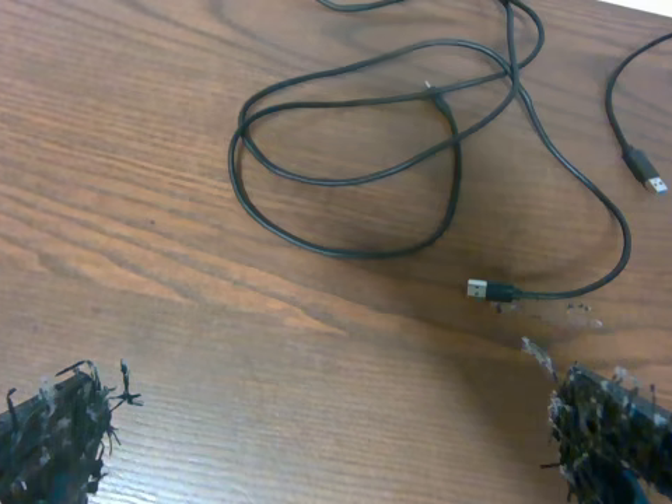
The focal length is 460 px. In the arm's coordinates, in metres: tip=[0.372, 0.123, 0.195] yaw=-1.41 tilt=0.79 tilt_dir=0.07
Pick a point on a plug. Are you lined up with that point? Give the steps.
Plug: pixel (646, 165)
Where the gripper would land if lowered straight down: (289, 419)
Error right in the image ≈ 0.277 m
Error up in the image ≈ 0.190 m
Image right, in the arm's axes = (cos(yaw), sin(yaw)) = (cos(-1.41), sin(-1.41)) = (0.160, -0.987)
Image up, in the arm's axes = (-sin(yaw), cos(yaw)) = (0.987, 0.160)
Move = error right × image right + error up × image up = 0.277 × (0.160, -0.987) + 0.190 × (0.987, 0.160) = (0.232, -0.243) m
Goal = tip + move = (0.372, 0.123) + (0.232, -0.243) = (0.604, -0.120) m
Distance to move = √(0.232² + (-0.243)²) = 0.336 m
Lined up (within 0.02 m)? 0.336 ≥ 0.02, so no
